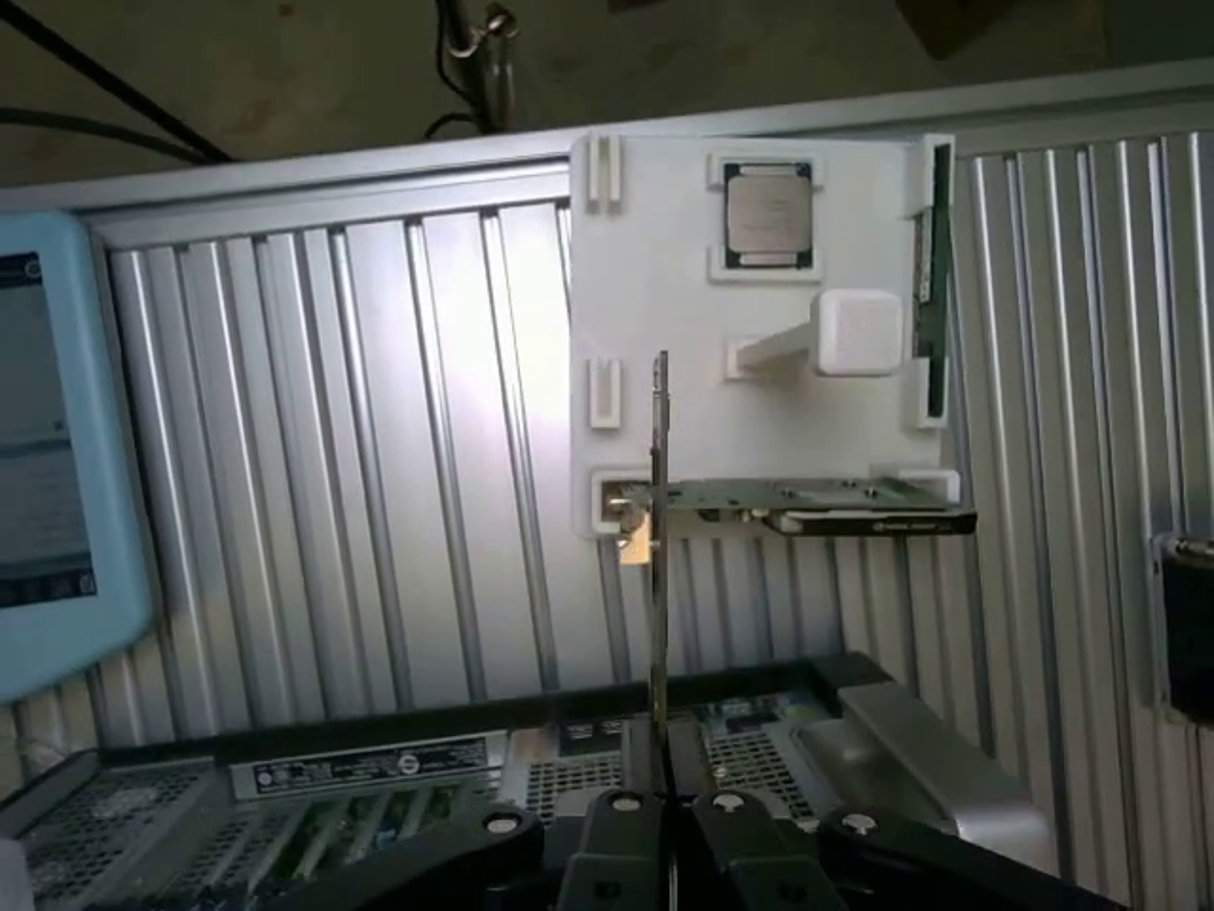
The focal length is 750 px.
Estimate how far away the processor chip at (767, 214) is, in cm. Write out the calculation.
Actual size ≈ 5.1 cm
Opposite edges: (767, 164), (769, 267)
Size in pixels = sqrt((769 - 767)^2 + (267 - 164)^2) = 103 px
Distance from the camera = focal length * actual size / size in pixels = 750 * 5.1 / 103 = 37.1 cm
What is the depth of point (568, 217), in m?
0.391
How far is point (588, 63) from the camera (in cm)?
120.5
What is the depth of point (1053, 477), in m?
0.409
